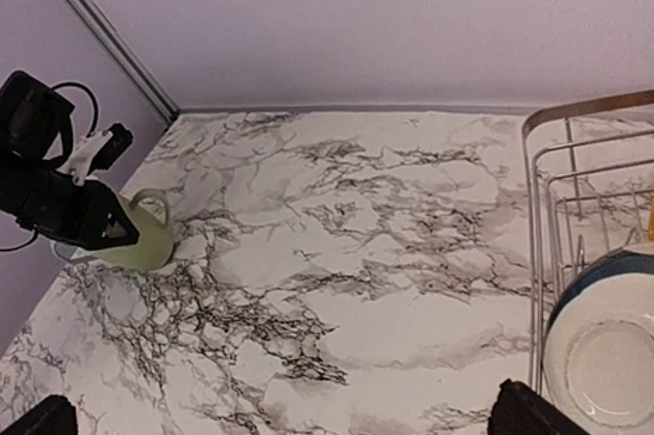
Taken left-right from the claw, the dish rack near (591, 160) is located 29.3 cm right.
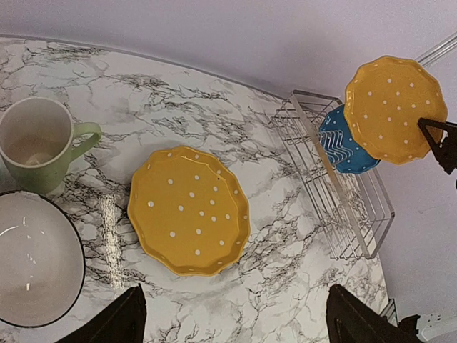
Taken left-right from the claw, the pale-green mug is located 22.3 cm left.
